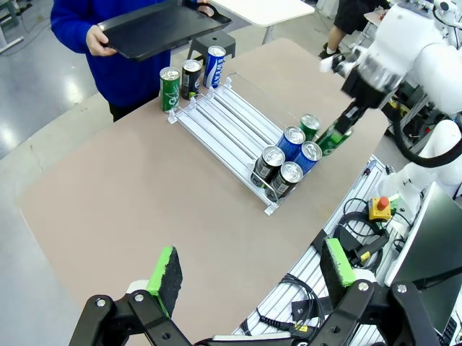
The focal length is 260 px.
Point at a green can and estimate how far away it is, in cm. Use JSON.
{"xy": [169, 75], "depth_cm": 61.4}
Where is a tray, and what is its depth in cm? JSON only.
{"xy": [232, 126], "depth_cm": 73.4}
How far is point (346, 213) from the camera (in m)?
0.856
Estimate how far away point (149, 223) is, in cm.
56.9
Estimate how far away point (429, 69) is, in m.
0.305
